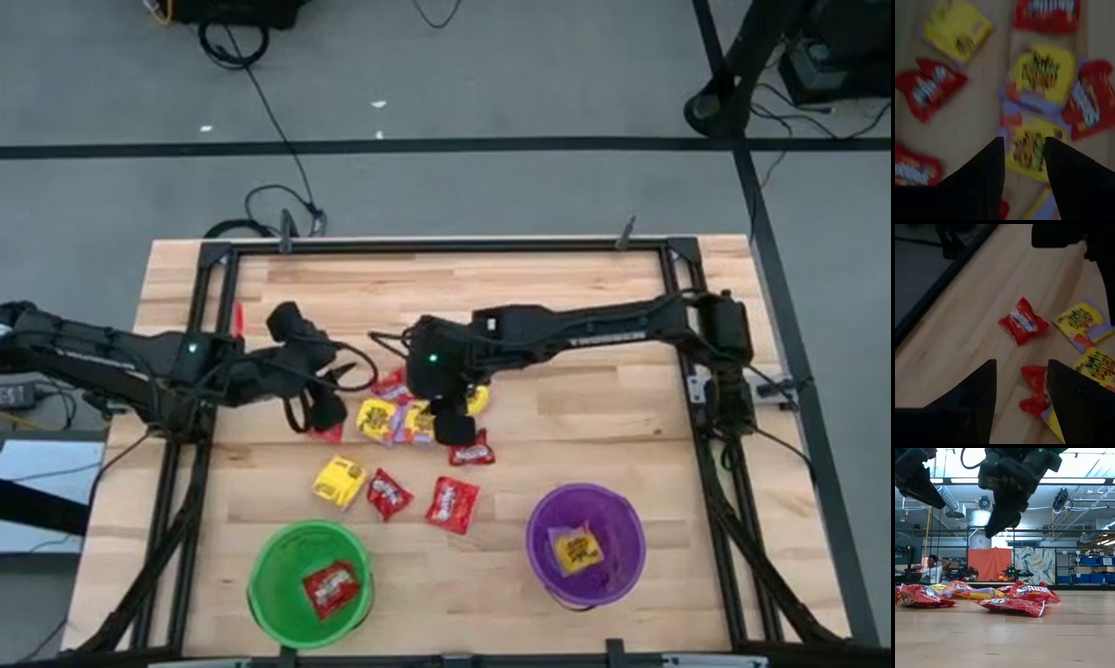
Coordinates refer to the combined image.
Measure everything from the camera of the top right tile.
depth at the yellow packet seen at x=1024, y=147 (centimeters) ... 20.7
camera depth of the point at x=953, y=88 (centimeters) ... 23.6
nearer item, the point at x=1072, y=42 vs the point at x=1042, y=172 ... point at x=1042, y=172
